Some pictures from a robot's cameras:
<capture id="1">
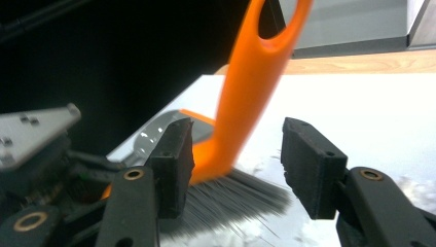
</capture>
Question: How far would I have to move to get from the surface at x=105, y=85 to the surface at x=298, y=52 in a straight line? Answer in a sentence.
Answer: I'd say 1.573 meters.

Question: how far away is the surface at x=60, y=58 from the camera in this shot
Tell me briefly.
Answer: 0.744 meters.

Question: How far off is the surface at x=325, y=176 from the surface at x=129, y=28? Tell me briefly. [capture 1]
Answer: Looks like 0.958 meters.

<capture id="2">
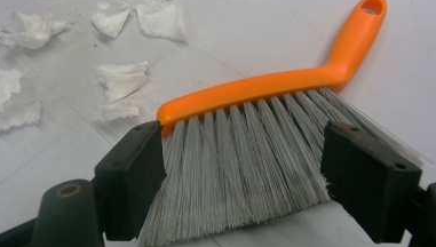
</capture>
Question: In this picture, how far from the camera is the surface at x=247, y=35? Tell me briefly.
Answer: Somewhere near 0.193 meters.

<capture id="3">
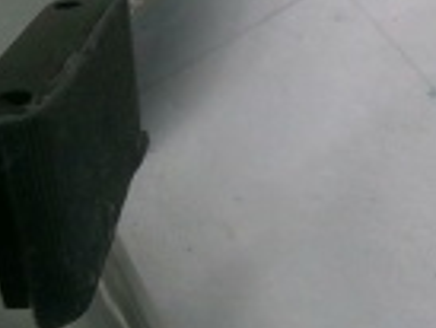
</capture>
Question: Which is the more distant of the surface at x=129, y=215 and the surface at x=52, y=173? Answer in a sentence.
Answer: The surface at x=129, y=215 is deeper.

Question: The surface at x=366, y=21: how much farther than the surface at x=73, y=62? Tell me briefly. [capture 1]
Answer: 0.699 meters farther.

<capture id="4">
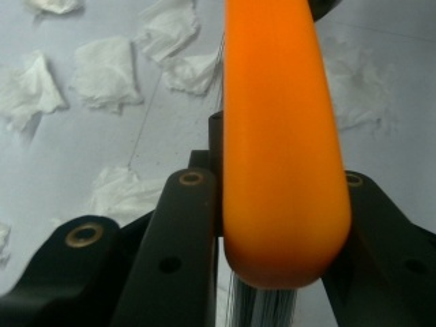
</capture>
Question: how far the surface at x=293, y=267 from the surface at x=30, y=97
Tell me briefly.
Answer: Looks like 0.205 meters.

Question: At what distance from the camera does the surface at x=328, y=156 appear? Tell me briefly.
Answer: Roughly 0.071 meters.

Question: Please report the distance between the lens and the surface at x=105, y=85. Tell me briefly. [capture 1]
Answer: Estimated at 0.846 meters.

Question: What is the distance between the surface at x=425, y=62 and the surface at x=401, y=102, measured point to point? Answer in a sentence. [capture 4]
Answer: I get 0.034 meters.

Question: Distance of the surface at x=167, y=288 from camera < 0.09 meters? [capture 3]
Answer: no

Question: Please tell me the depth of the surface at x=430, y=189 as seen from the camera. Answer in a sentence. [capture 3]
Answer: That's 0.157 meters.

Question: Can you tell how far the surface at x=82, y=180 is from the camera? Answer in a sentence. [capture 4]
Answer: That's 0.187 meters.

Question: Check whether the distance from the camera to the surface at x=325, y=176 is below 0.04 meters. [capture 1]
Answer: no

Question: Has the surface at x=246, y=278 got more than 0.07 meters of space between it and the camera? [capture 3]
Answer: yes

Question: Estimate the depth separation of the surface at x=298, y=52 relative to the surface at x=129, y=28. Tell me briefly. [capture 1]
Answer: 1.006 meters behind.

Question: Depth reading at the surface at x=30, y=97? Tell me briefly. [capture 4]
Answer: Approximately 0.200 meters.

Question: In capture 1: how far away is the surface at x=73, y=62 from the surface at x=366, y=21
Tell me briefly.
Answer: Best guess: 1.707 meters.

